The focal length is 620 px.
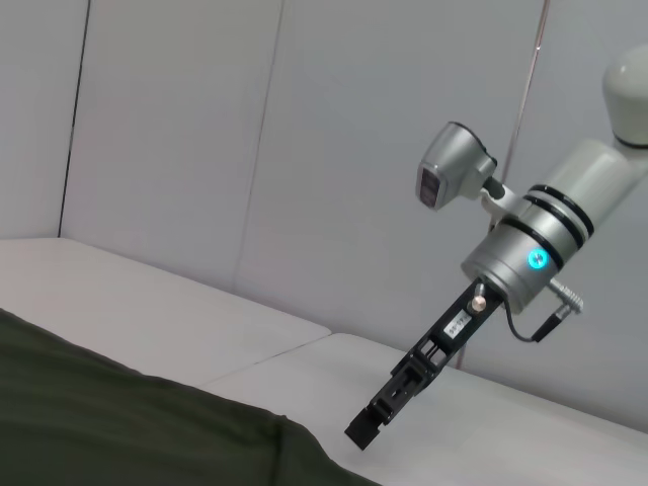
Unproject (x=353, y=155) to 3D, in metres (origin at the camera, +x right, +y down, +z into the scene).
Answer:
(0.054, -0.136, 0.917)

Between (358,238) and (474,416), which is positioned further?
(358,238)

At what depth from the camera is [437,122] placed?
858mm

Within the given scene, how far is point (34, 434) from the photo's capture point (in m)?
0.476

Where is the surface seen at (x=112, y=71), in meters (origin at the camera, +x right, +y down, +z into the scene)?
(-0.362, -0.312, 1.103)

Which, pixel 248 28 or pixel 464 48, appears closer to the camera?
pixel 464 48

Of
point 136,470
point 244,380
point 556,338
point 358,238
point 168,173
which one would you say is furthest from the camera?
point 168,173

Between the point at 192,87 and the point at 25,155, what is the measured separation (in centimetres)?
31.8

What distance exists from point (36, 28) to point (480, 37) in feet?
2.363

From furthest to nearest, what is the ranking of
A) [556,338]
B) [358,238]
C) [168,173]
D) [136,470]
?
[168,173]
[358,238]
[556,338]
[136,470]

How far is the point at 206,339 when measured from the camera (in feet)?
2.546

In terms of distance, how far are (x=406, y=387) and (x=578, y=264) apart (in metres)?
0.413

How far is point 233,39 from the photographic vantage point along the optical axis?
0.995 m

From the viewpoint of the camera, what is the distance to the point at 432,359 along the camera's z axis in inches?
18.82

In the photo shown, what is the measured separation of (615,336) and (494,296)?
37.6 cm

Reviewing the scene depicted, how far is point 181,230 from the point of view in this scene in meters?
1.074

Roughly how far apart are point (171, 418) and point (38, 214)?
0.732 m

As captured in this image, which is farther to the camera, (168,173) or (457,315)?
(168,173)

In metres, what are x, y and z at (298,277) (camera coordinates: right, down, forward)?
(-0.030, 0.049, 0.976)

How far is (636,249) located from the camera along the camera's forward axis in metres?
0.757

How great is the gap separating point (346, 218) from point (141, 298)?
0.324 metres

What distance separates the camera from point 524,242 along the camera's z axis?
48.8cm

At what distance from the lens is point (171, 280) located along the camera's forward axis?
1029 millimetres
